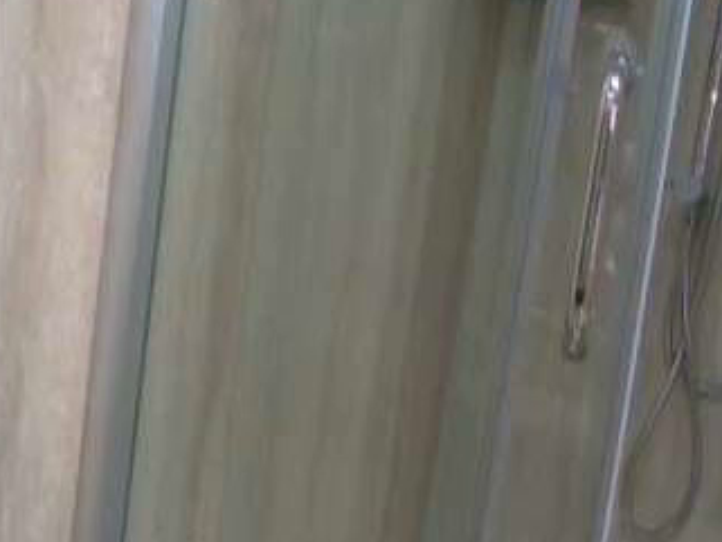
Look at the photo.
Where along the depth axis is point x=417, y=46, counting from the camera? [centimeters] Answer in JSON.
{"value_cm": 55.5}

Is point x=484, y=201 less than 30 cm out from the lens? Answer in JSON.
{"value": false}

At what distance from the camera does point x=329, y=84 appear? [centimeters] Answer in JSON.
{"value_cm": 58.9}

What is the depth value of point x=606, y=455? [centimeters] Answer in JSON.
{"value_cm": 50.4}

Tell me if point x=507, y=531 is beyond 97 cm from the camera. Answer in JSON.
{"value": false}

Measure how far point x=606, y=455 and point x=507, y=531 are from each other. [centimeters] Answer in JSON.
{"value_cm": 7.9}

